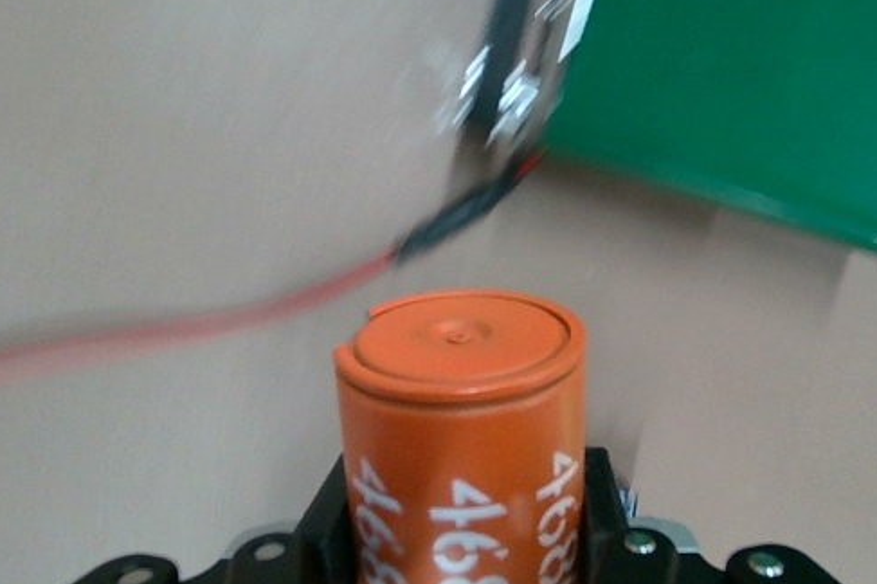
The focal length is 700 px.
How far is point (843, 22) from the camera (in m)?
0.236
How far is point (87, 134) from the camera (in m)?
0.260
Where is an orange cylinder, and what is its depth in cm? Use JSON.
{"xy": [460, 384], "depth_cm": 10.5}
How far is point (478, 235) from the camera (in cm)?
29.1
